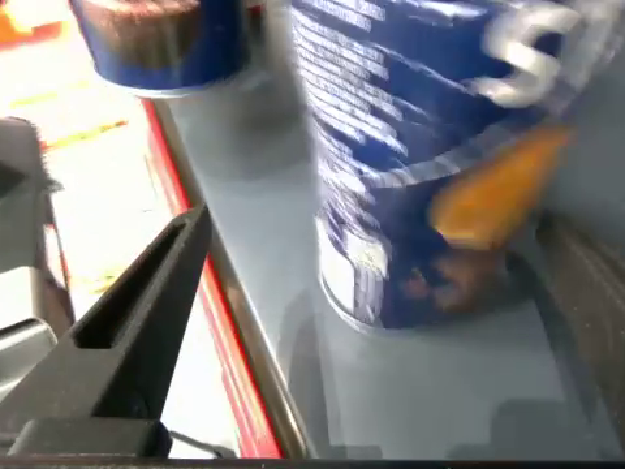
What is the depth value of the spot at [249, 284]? Estimated at 0.192m.
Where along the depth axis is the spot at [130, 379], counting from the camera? 0.079m or so.
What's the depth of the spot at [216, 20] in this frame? I'd say 0.154m.
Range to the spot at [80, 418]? Somewhere near 0.065m.
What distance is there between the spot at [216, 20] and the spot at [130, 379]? They're about 0.127m apart.
